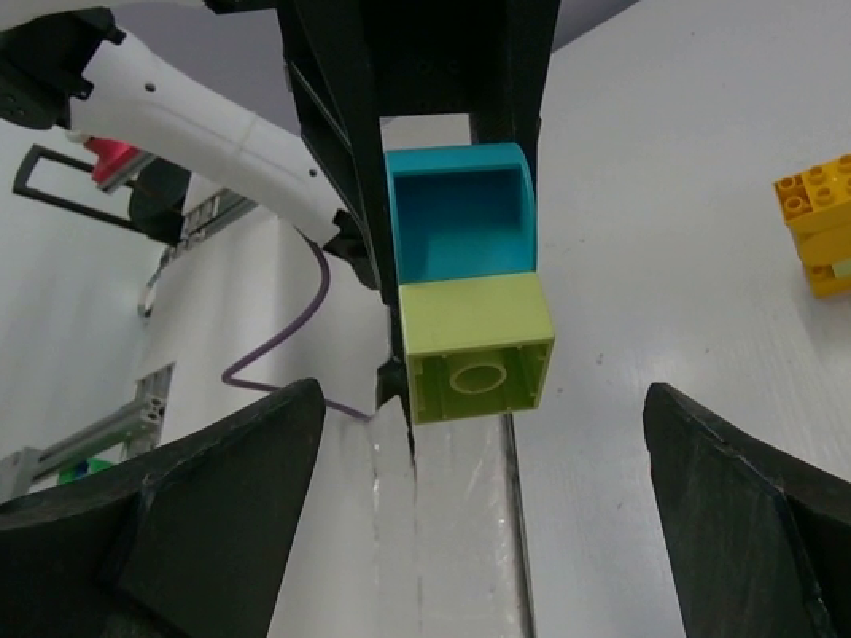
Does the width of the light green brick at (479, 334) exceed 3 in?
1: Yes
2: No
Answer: 2
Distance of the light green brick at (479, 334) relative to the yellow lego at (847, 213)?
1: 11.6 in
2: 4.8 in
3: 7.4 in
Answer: 1
